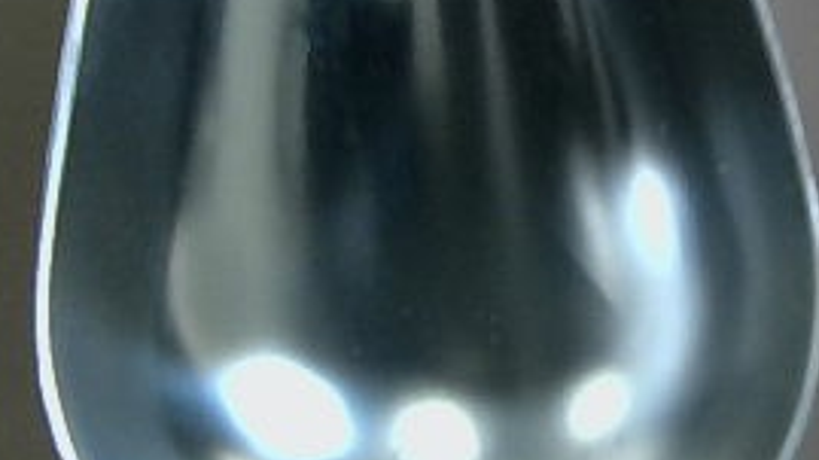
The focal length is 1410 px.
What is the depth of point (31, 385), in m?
0.22
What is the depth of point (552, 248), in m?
0.19
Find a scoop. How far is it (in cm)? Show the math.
Pixel: (433, 236)
Edge pixels: (47, 199), (814, 199)
Span in pixels = 814 - 47 = 767 px
Actual span ≈ 10.8 cm
Depth = focal length · actual span / span in pixels = 1410 · 10.8 / 767 = 19.9 cm
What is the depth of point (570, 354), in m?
0.20
